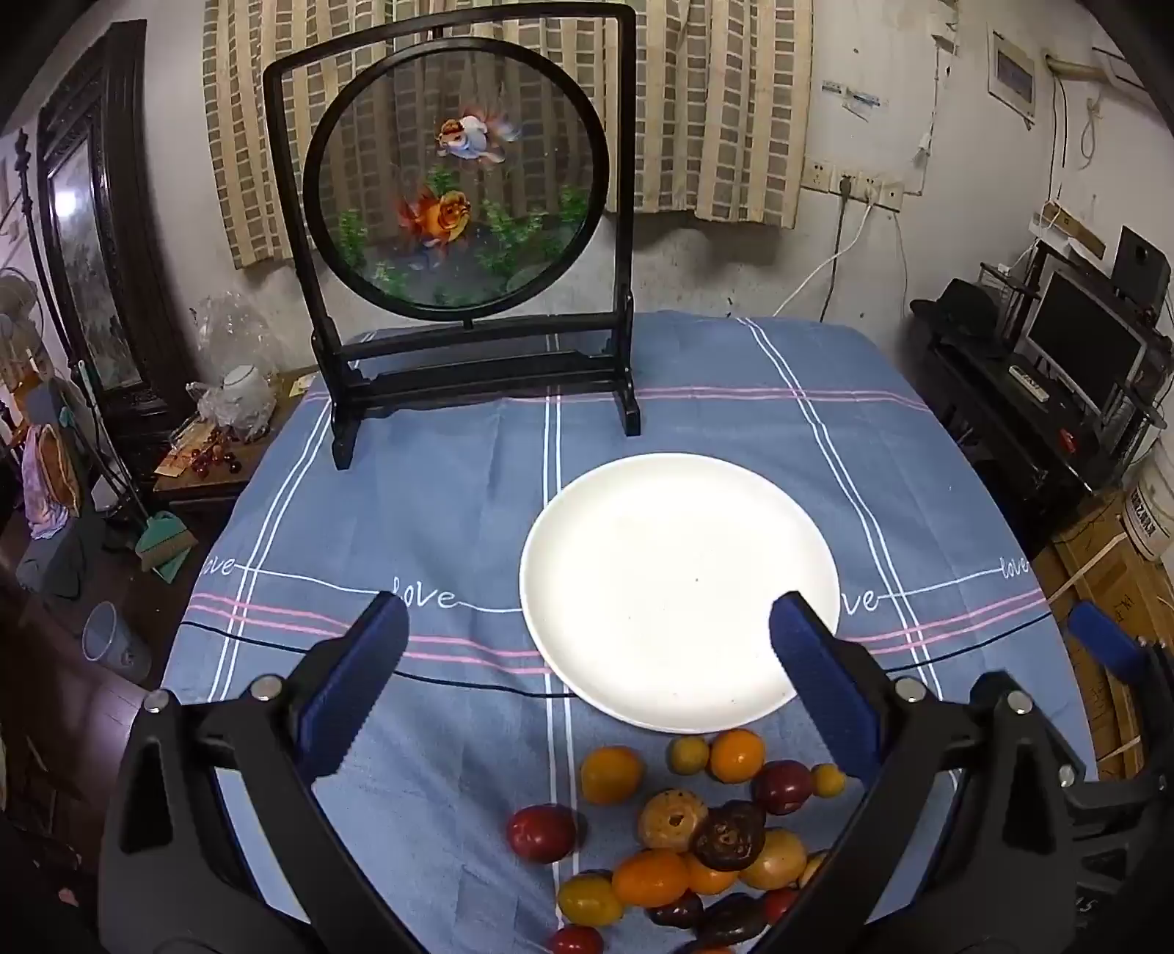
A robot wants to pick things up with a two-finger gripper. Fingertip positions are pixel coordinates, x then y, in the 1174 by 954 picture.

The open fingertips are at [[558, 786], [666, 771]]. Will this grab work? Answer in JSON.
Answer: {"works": true}

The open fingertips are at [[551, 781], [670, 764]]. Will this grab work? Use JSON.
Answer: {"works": true}

